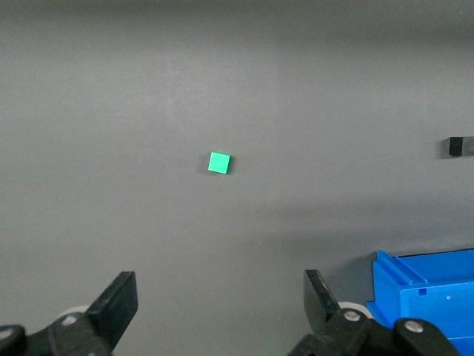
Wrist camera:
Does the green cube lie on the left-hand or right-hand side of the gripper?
Going by the photo, left.
